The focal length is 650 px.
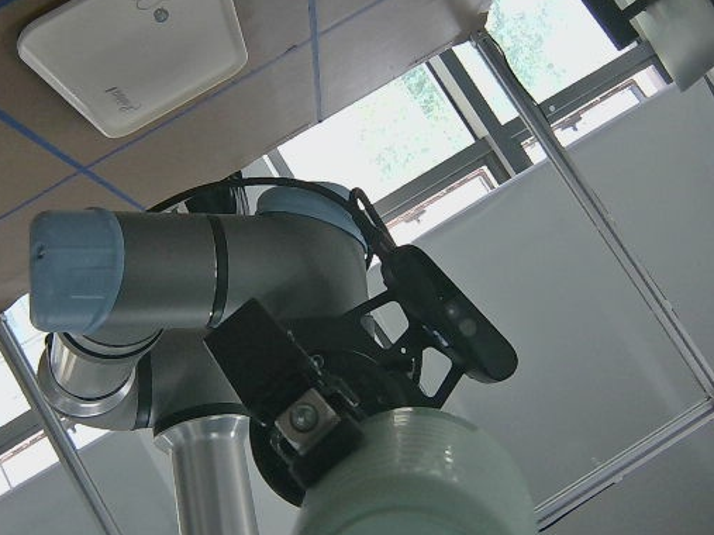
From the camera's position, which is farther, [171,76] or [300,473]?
[171,76]

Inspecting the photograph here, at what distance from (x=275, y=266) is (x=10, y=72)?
43.9 cm

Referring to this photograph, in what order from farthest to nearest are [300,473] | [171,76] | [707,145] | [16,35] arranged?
[707,145] > [171,76] > [16,35] > [300,473]

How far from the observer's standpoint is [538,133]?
4.463 feet

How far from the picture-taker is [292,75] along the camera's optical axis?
41.81 inches

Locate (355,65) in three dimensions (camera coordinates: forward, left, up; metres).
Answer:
(1.184, 0.003, 0.367)

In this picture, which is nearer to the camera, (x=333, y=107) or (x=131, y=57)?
(x=131, y=57)

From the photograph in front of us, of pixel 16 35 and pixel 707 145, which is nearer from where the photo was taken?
pixel 16 35

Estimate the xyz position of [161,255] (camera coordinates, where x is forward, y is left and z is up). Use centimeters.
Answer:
(38.2, 11.6, 0.7)

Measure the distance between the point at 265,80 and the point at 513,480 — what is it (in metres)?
0.917

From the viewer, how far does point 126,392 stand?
58.8 centimetres

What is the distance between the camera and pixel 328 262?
1.420 feet

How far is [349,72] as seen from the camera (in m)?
1.202

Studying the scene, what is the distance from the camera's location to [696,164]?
252.4 centimetres

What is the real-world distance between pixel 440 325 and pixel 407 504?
0.186m

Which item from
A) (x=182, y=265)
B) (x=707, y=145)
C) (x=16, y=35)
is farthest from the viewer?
(x=707, y=145)

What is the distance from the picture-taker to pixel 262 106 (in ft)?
3.671

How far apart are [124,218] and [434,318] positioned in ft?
0.622

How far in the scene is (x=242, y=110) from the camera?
108.4 centimetres

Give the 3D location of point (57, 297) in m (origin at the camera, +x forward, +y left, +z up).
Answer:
(0.354, 0.165, -0.017)

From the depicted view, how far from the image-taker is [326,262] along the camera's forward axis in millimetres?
432

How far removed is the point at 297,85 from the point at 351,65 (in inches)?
4.65

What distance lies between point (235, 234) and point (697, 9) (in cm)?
83.7
